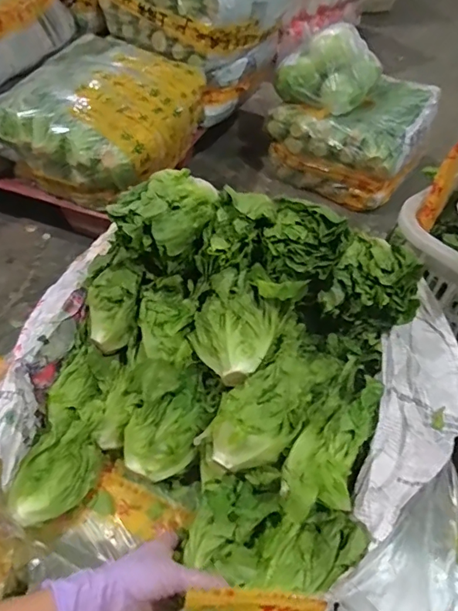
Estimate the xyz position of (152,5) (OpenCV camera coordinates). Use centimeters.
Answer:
(-21.2, -82.7, 126.4)

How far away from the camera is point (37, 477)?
1.788ft

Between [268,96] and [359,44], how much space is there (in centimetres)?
71.9

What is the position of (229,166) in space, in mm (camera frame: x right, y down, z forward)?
(0, -491, 1629)

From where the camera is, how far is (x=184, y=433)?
1.908ft

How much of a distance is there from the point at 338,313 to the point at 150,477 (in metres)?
0.312

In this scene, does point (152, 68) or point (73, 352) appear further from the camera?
point (152, 68)

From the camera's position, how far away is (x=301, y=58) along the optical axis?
1.405 meters

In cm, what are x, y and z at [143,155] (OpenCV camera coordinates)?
(-19.2, -33.7, 102.7)

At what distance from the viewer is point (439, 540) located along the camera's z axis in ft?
1.640

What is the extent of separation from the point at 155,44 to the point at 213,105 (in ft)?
0.777

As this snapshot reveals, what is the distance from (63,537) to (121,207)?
1.347ft

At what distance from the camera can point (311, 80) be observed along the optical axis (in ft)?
4.689

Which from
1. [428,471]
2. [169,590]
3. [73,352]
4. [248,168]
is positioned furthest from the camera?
[248,168]

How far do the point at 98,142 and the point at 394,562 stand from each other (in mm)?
923

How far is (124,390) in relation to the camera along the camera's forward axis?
0.593 m

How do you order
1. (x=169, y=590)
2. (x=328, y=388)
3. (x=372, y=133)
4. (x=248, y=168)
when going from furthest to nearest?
1. (x=248, y=168)
2. (x=372, y=133)
3. (x=328, y=388)
4. (x=169, y=590)

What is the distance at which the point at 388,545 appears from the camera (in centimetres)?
44.4

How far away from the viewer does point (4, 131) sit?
1.034 metres

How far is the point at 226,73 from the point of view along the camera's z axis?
1.371 metres

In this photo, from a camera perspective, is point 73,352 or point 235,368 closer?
point 235,368

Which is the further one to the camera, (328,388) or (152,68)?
(152,68)

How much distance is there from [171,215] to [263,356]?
0.211 m
